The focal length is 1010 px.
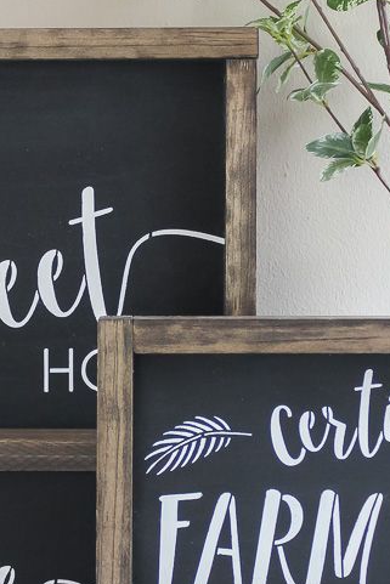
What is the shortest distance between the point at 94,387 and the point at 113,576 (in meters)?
0.18

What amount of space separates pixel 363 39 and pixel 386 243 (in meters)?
0.19

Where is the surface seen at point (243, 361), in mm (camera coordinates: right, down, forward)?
(34, 50, 721)

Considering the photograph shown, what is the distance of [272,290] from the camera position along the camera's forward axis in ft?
3.19

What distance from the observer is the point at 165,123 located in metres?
0.83

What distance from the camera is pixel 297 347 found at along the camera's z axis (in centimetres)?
71

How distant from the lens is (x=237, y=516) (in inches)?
28.2

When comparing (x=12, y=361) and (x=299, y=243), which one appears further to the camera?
(x=299, y=243)

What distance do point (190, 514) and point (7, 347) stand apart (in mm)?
219

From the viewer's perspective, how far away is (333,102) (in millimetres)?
972

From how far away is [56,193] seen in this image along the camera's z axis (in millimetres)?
830

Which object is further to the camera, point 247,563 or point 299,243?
point 299,243

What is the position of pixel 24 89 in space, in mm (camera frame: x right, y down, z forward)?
(-141, -166, 833)

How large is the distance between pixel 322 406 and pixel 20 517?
10.2 inches

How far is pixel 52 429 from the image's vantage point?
0.82 meters

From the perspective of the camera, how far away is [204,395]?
0.72m

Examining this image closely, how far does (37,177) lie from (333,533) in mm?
370

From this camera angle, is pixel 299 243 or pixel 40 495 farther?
pixel 299 243

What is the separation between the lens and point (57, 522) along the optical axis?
0.79 metres

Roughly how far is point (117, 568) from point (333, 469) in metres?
0.17

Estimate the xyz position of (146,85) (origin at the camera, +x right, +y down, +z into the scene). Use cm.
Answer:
(-4, -17, 84)
